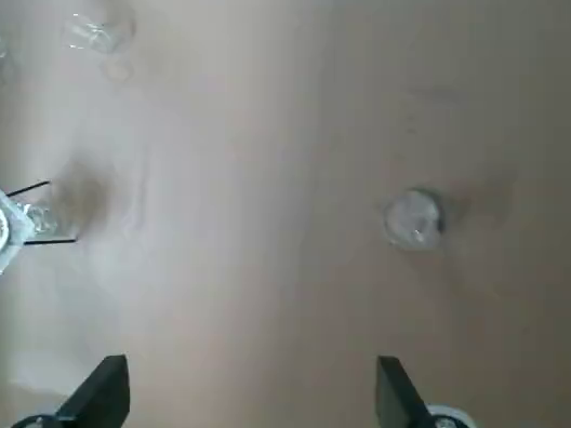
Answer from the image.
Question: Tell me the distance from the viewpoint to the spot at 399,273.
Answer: It's roughly 25.2in from the lens.

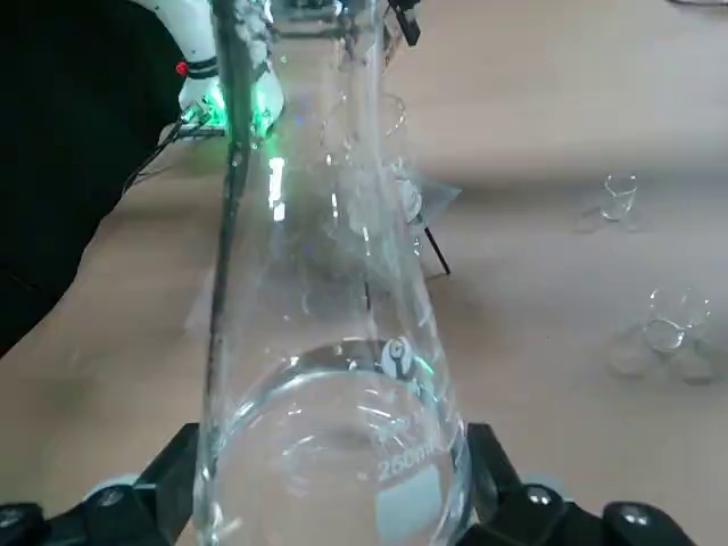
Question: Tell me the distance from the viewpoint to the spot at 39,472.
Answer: It's roughly 22.7in from the lens.

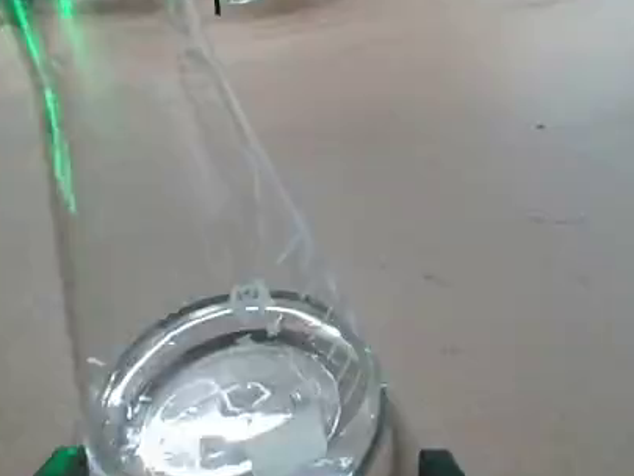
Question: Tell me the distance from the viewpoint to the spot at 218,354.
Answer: It's roughly 6.5in from the lens.

